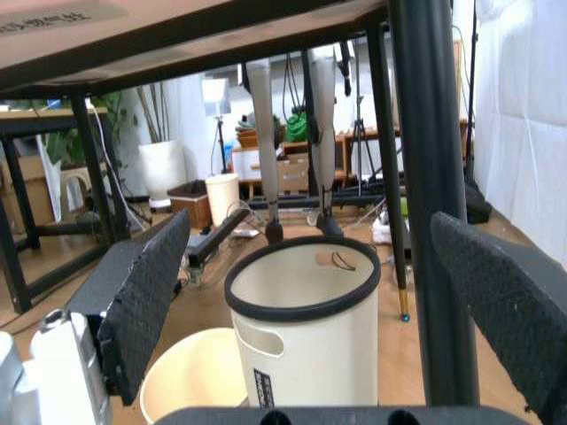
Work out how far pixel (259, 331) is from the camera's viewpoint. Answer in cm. 35
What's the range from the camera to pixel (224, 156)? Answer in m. 2.64
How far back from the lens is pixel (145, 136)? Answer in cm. 303
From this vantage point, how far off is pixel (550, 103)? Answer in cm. 107
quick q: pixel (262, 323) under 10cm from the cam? No.
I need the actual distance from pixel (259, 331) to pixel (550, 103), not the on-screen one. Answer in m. 1.33
